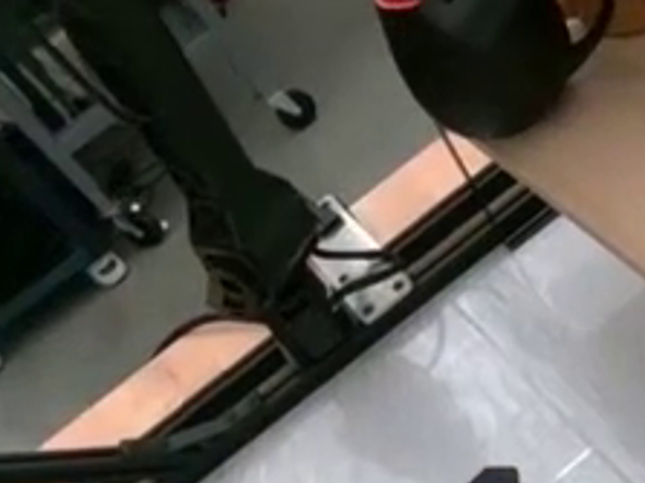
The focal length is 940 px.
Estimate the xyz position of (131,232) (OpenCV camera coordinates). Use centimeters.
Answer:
(-54.5, -1.5, 296.6)

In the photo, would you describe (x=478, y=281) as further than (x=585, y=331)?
Yes

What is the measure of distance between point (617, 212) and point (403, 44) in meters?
0.158

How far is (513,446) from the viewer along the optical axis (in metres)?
0.601

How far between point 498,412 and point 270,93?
2638mm

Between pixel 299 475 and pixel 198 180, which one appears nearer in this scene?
pixel 198 180

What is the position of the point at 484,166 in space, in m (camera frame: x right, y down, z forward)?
(0.140, -0.064, 0.802)

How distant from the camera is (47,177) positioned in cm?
287.1

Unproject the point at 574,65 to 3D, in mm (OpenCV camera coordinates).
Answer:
(152, -106, 558)

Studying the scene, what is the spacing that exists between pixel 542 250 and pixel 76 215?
7.715 feet

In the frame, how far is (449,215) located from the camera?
0.786 m

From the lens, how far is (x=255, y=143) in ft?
9.870

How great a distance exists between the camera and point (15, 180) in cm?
279.6

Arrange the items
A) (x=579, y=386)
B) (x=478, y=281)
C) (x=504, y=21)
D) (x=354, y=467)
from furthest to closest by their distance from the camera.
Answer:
1. (x=478, y=281)
2. (x=354, y=467)
3. (x=579, y=386)
4. (x=504, y=21)

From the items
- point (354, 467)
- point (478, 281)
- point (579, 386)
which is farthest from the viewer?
point (478, 281)

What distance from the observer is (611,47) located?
0.592m

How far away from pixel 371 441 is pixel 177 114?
10.30 inches

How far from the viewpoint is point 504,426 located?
0.617m

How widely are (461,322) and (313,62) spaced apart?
259.7 centimetres

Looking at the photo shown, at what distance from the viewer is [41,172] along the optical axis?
9.389 ft

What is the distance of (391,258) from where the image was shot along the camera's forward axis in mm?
778

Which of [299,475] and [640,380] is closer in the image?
[640,380]

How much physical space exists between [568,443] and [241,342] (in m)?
0.336
